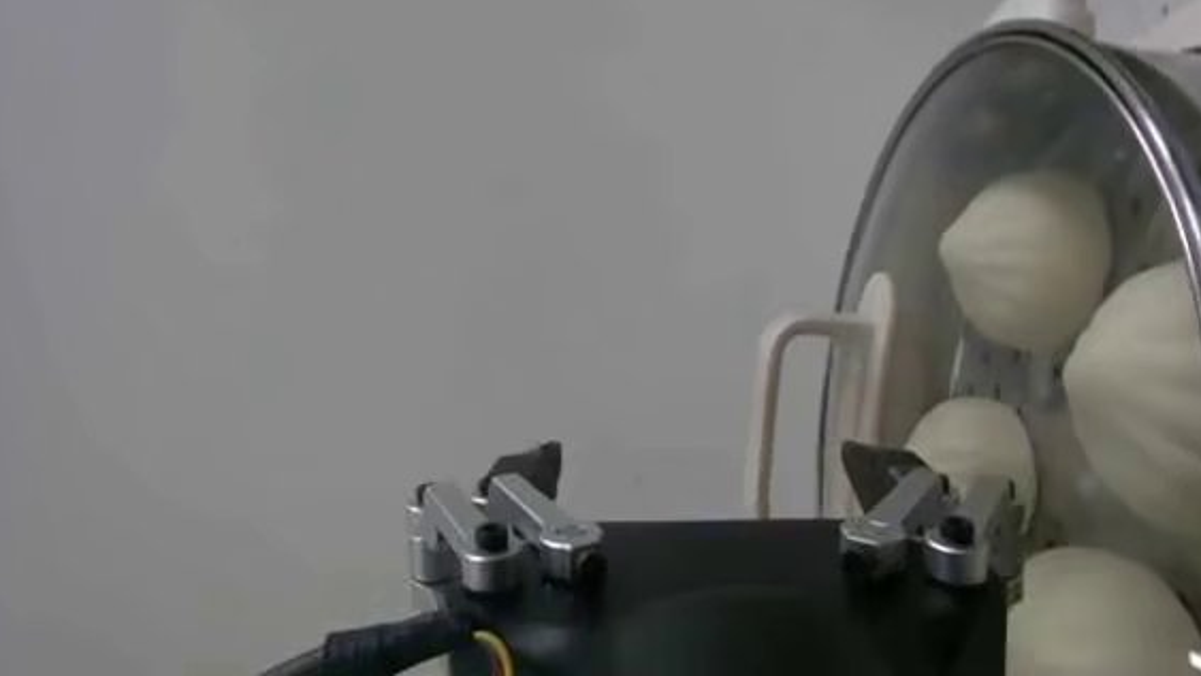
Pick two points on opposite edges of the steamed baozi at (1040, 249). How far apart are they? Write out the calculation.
Real span ~ 7.0 cm
Edges: (969, 320), (1096, 194)
Span in pixels = sqrt((1096 - 969)**2 + (320 - 194)**2) = 179 px
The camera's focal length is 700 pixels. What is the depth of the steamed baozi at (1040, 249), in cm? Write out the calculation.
Depth = focal length * real span / span in pixels = 700 * 7.0 / 179 = 27.4 cm
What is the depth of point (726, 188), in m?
0.615
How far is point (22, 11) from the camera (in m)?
0.585
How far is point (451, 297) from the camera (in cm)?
58.7
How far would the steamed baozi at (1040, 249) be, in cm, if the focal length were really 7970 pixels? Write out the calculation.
Depth = focal length * real span / span in pixels = 7970 * 7.0 / 179 = 311.7 cm
